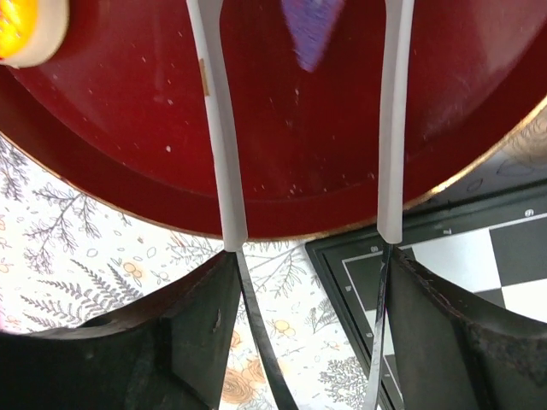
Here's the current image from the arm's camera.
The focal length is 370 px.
[request] If this picture were projected onto a translucent screen, which side would the strawberry-topped cream pastry at x=4, y=32 be on for someone watching from behind it: left or right?
[reply] Right.
[request] If only the left half of the picture were blacked out, would the dark-red round tray at x=100, y=111 be mostly blacked out too?
[reply] Yes.
[request] Would turning the camera right swing it toward or away from the strawberry-topped cream pastry at x=4, y=32?
[reply] Away from.
